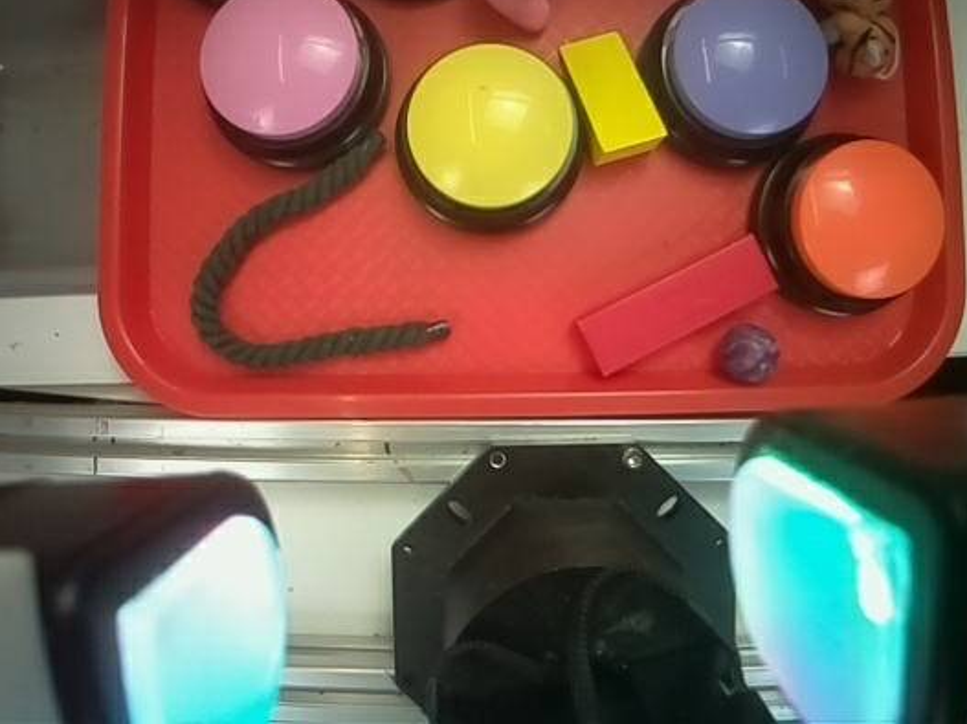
The length of the yellow block is what?
[a] 11 cm
[b] 6 cm
=> b
How wide is the yellow block, so I know how far to open the claw?
[a] 3 cm
[b] 2 cm
=> a
